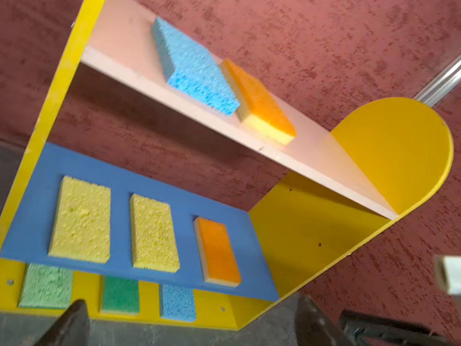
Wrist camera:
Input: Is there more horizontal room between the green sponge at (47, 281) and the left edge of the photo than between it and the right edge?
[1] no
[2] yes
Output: [1] no
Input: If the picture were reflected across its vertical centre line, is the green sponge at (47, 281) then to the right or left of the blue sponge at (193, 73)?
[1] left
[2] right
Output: [2] right
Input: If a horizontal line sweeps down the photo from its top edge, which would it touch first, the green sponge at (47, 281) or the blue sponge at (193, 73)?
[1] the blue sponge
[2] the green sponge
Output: [1] the blue sponge
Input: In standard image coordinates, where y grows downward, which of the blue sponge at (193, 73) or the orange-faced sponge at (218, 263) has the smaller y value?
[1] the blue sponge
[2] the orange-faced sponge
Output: [1] the blue sponge
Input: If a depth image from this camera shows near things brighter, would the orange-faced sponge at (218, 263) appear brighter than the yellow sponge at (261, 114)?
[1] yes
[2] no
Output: [2] no
